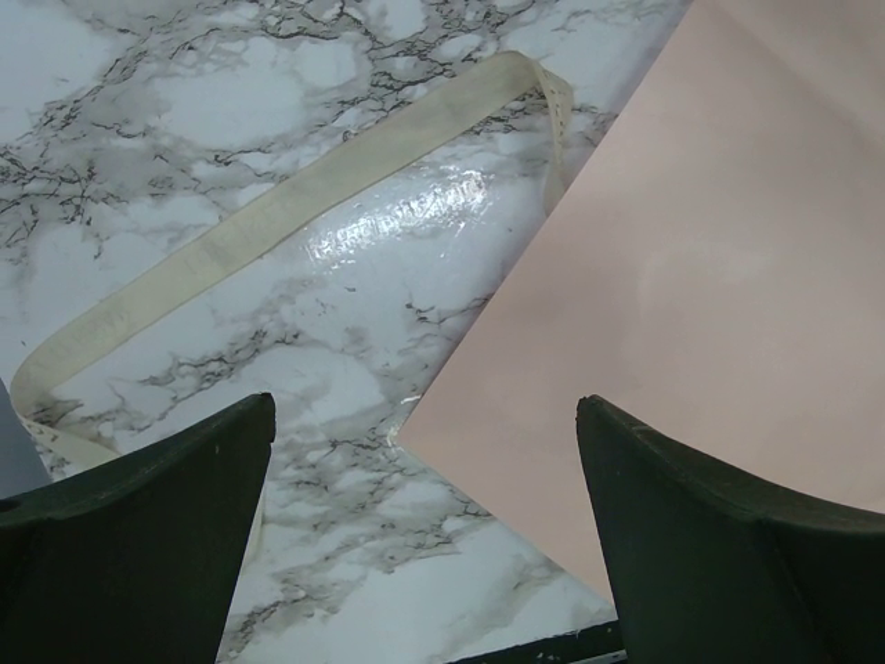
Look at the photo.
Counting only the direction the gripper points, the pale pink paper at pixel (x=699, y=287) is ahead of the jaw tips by 12.1 centimeters.
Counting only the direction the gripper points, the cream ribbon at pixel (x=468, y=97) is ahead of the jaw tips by 18.4 centimeters.
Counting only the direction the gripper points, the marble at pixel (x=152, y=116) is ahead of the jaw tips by 19.0 centimeters.
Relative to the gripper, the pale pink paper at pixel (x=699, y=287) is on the right.
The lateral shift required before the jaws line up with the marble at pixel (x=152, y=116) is 14.9 centimeters left.
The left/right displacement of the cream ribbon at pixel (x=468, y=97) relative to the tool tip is 1.7 centimeters right.
